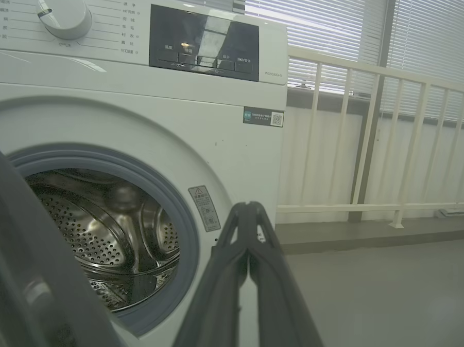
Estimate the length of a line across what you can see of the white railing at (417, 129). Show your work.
Actual span ≈ 76.1 cm
Edges: (408, 209), (424, 75)
Apparent span = √((424 − 408)² + (209 − 75)²) = 135 px
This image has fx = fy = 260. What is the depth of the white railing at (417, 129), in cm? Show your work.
Depth = focal length × actual span ÷ apparent span = 260 × 76.1 ÷ 135 = 146.6 cm
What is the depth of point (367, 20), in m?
1.370
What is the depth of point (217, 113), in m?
0.350
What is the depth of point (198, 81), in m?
0.336
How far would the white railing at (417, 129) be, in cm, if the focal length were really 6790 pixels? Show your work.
Depth = focal length × actual span ÷ apparent span = 6790 × 76.1 ÷ 135 = 3827.5 cm
